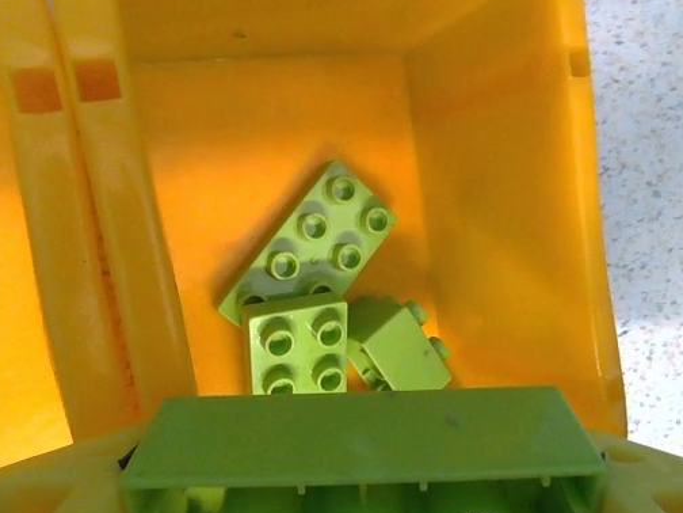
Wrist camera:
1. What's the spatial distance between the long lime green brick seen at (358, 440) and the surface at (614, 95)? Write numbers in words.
twenty-three centimetres
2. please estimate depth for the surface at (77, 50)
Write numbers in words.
nine centimetres
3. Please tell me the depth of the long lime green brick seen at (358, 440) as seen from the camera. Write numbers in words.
seven centimetres
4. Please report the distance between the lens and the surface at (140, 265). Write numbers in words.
ten centimetres
